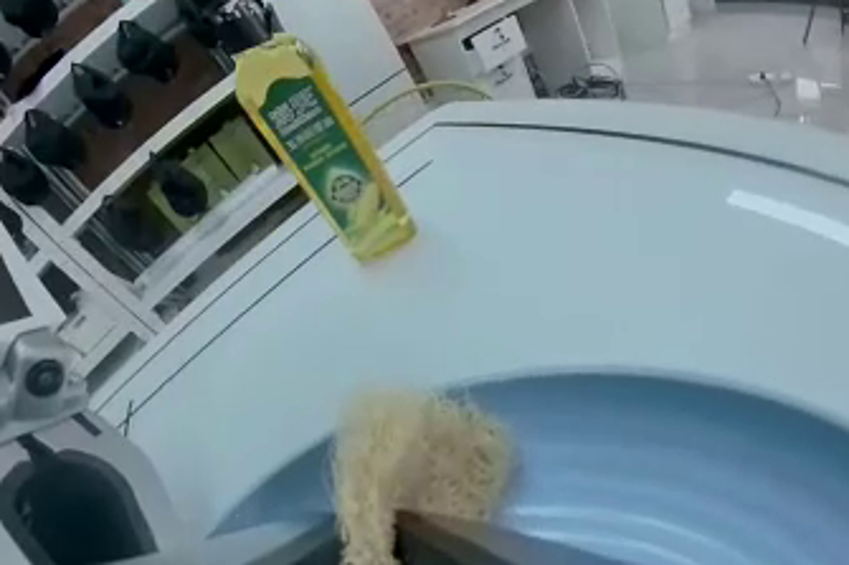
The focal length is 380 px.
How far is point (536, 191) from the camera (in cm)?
22.1
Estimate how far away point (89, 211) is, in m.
1.217
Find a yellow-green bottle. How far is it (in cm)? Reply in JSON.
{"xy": [290, 100], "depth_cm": 18.9}
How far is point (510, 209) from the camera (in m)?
0.221
